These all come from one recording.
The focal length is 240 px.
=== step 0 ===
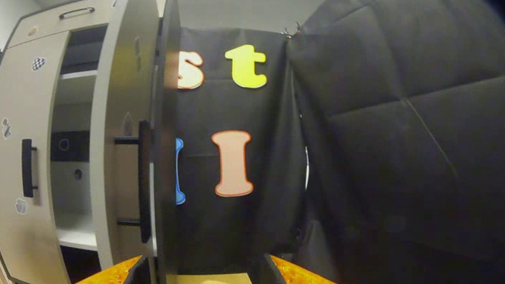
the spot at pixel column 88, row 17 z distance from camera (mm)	110
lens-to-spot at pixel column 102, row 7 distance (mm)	114
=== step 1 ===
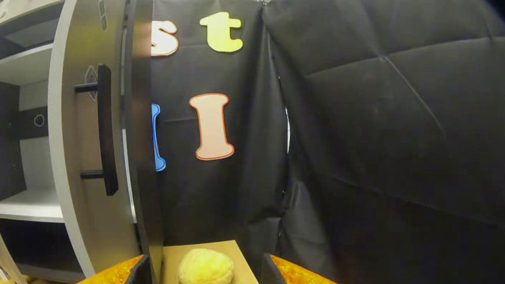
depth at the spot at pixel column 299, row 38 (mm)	233
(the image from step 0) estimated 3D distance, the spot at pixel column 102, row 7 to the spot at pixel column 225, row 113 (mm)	213
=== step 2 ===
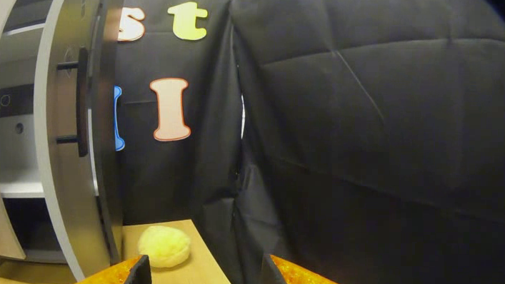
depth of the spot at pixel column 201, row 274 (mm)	174
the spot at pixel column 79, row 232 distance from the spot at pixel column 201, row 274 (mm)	148
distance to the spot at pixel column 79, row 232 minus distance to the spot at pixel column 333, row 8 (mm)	-90
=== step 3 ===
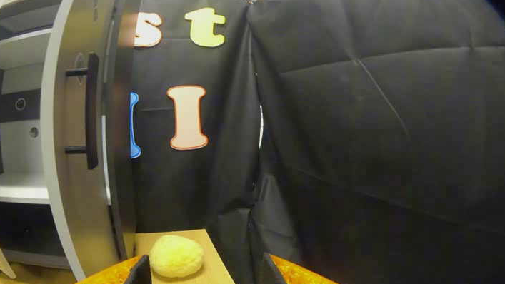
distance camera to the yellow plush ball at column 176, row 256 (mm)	171
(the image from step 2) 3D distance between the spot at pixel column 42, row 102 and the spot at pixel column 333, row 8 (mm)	211
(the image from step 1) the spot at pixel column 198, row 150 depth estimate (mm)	281
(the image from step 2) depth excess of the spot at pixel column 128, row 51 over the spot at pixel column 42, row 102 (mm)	204
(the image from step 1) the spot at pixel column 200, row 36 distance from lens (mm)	285
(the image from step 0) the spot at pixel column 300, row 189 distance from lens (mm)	297
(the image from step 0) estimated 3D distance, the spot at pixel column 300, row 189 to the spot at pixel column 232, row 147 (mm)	111
